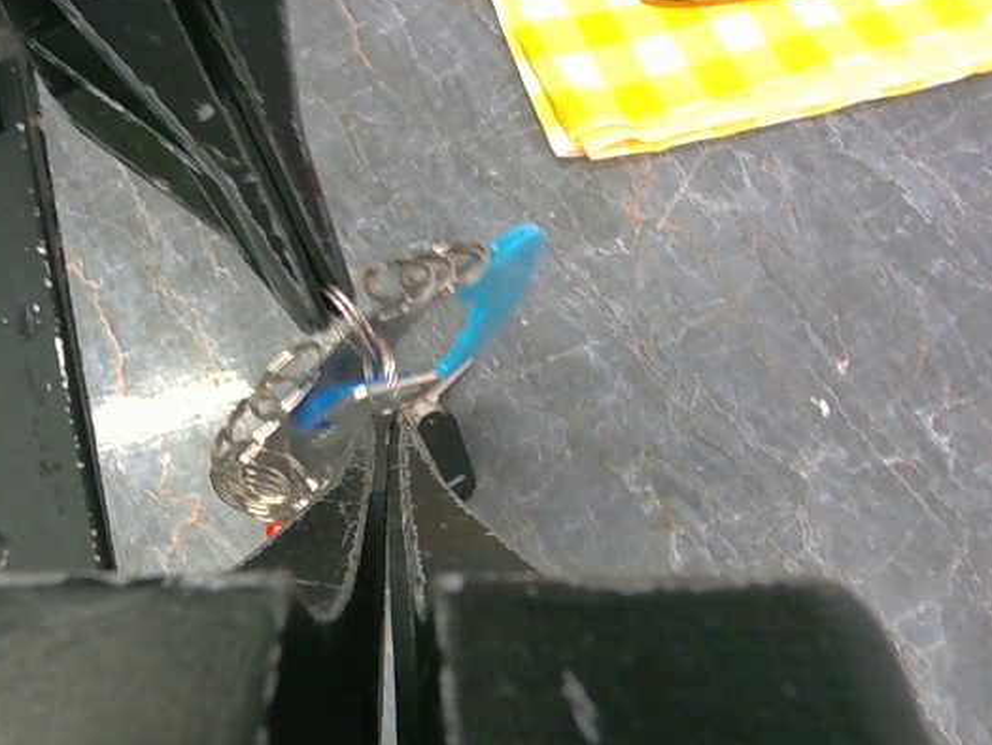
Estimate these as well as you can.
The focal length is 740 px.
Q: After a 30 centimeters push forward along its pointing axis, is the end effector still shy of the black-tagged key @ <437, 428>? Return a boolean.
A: False
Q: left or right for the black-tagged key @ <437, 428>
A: Right.
